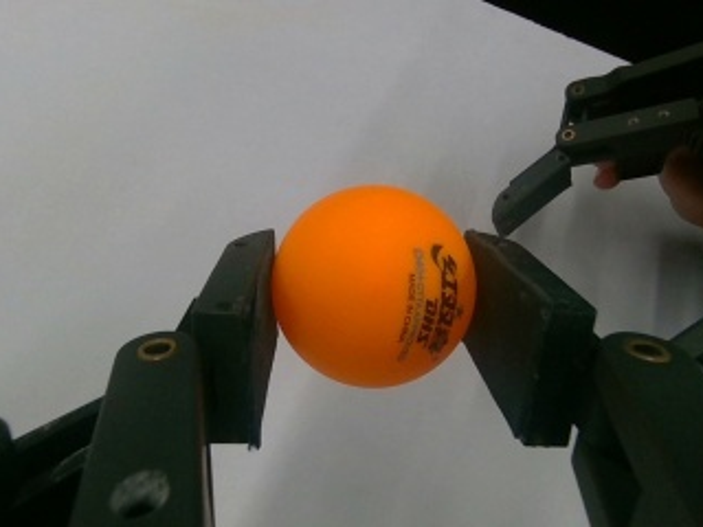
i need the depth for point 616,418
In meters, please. 0.066 meters
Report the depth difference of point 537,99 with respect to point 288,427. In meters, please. 0.134 meters
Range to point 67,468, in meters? 0.062 meters
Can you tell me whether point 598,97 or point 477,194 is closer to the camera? point 598,97
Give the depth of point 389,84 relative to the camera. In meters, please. 0.293 meters
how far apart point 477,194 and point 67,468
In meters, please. 0.240 meters
